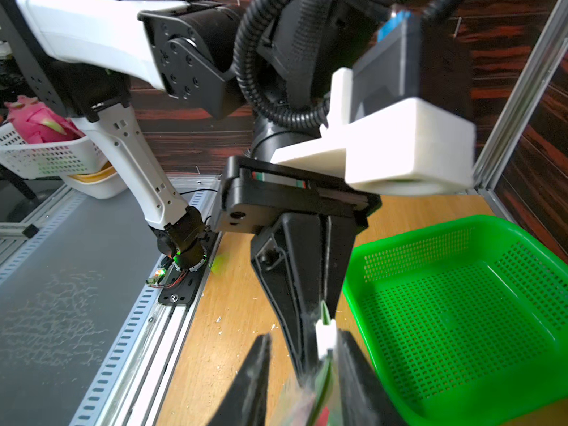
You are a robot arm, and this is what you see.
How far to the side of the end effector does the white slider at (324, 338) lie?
right: 1.2 centimeters
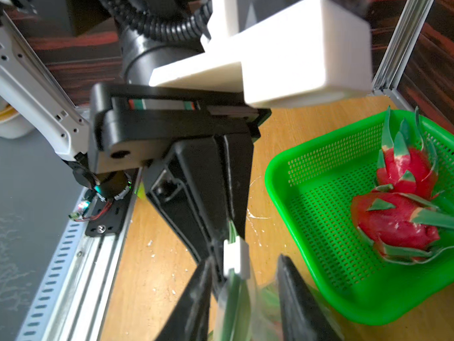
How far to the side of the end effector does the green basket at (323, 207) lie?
right: 17.0 centimeters
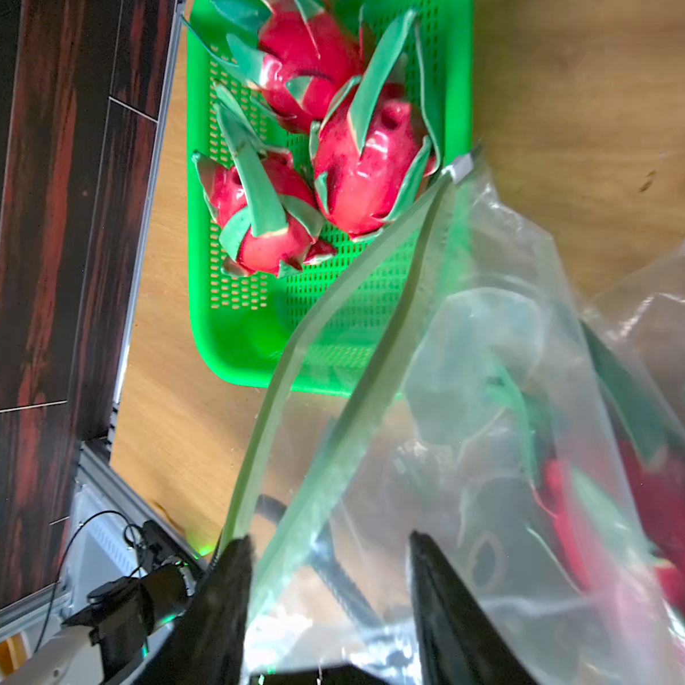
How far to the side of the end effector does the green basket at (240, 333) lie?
left: 8.5 centimeters
